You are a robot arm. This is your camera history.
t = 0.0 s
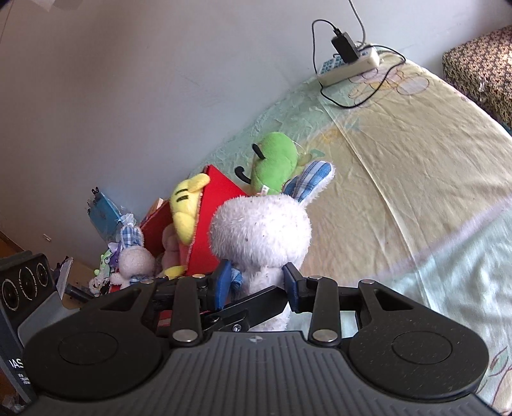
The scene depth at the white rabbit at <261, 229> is 131 millimetres.
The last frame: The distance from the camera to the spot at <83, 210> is 1062 millimetres.
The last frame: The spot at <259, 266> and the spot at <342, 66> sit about 525 millimetres from each other.
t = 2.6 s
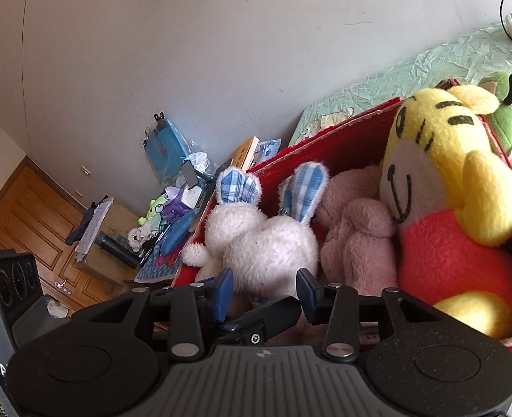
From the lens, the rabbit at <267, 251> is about 180 millimetres away.
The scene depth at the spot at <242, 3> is 487 millimetres.
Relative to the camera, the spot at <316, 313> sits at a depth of 95 millimetres.
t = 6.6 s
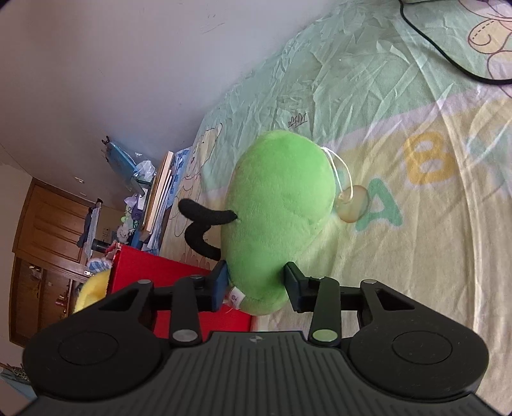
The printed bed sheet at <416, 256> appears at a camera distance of 114 millimetres.
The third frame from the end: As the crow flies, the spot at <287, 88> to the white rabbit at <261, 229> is 644 millimetres.
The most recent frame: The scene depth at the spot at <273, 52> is 403 millimetres.
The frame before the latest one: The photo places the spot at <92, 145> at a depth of 1210 millimetres.
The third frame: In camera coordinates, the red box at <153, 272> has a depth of 161 millimetres.
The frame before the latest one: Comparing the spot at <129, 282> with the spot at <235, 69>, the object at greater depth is the spot at <129, 282>.
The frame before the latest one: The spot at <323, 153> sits 239 millimetres from the camera.
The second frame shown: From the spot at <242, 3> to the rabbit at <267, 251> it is 600 millimetres.
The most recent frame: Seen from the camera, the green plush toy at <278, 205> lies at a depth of 129 millimetres.
